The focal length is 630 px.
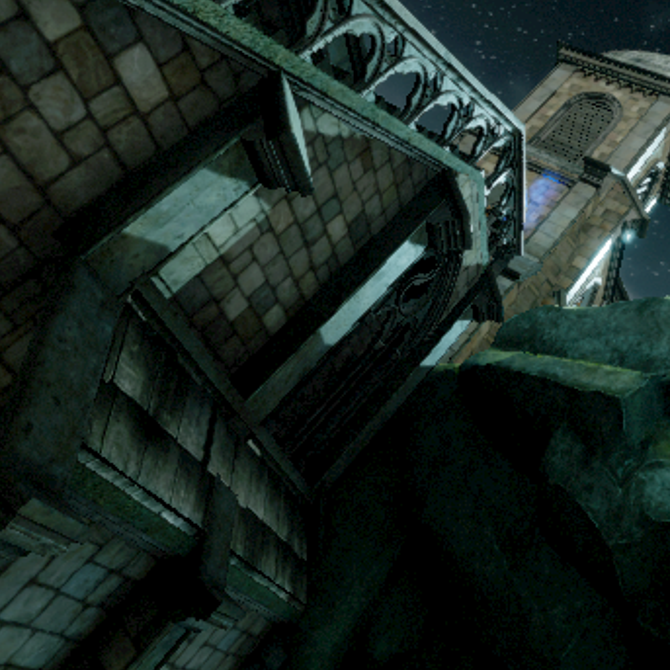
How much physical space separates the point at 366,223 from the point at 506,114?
10.4 feet

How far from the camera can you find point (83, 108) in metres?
5.08

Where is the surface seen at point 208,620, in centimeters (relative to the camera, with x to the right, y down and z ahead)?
(-116, 273, 674)

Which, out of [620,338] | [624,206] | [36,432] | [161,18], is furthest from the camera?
[624,206]

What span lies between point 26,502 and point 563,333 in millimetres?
7491

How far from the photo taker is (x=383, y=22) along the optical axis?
21.9 ft

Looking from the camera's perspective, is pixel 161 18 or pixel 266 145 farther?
pixel 266 145

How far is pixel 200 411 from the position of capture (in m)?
7.15

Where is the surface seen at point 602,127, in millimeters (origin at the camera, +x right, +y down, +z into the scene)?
(9238, -7175, 19798)

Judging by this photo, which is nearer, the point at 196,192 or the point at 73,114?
the point at 73,114

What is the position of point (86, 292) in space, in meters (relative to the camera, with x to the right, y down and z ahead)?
(-1.89, -0.38, 5.30)

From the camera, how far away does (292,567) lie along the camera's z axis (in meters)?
9.85

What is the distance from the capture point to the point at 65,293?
5.05 m

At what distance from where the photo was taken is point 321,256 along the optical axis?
27.0 feet

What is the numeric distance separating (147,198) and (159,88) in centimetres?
93

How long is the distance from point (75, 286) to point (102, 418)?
3.56 feet

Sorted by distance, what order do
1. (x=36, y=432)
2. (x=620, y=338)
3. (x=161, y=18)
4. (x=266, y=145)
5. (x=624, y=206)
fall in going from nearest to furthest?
(x=36, y=432), (x=161, y=18), (x=266, y=145), (x=620, y=338), (x=624, y=206)

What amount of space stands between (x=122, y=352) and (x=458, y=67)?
17.8 ft

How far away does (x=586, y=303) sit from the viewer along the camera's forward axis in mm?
19571

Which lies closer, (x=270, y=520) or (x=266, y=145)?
(x=266, y=145)

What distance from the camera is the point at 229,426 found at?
790 centimetres

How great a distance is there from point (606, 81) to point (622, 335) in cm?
1663

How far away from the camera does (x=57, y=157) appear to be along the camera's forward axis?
516cm
